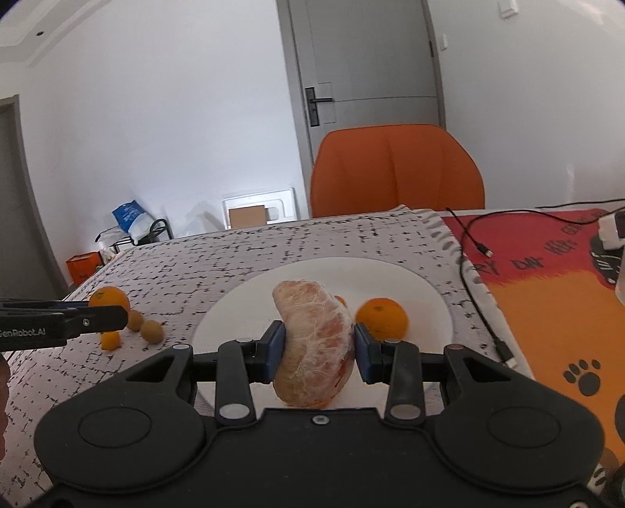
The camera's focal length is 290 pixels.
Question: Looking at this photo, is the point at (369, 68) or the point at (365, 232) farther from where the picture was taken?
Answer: point at (369, 68)

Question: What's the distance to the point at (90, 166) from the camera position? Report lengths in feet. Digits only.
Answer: 5.4

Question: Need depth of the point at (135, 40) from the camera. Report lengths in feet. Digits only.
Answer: 4.1

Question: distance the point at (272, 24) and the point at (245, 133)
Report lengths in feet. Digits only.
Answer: 2.3

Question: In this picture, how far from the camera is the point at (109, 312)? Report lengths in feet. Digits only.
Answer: 0.5

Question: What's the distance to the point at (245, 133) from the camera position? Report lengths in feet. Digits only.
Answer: 5.2

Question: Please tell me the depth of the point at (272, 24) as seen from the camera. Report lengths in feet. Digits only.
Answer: 4.2

